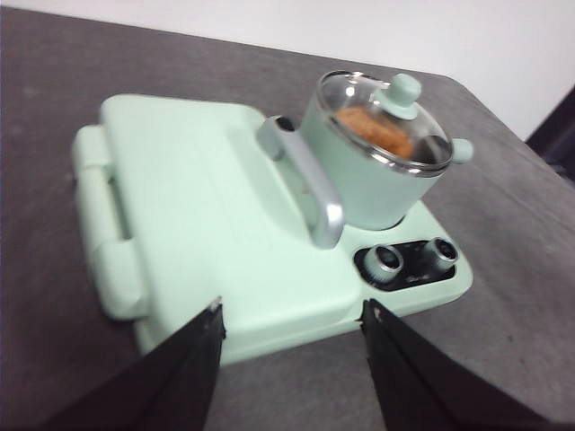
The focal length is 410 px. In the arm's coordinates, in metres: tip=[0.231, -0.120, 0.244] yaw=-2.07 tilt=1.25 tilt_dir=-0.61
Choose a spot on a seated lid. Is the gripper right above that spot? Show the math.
Seated lid: at (388, 118)
Where the gripper would land: below the image
Gap right in the image ≈ 0.121 m
Gap up in the image ≈ 0.314 m
Image right, in the arm's axes = (cos(yaw), sin(yaw)) = (cos(-2.07), sin(-2.07)) = (-0.479, -0.878)
Image up, in the arm's axes = (-sin(yaw), cos(yaw)) = (0.878, -0.479)
Move = gap right * image right + gap up * image up = 0.121 * (-0.479, -0.878) + 0.314 * (0.878, -0.479) = (0.218, -0.257) m
New position = tip + move = (0.231, -0.120) + (0.218, -0.257) = (0.449, -0.377) m
Distance to move = sqrt(0.218^2 + (-0.257)^2) = 0.337 m
Lined up (within 0.02 m)? 0.337 >= 0.02, so no
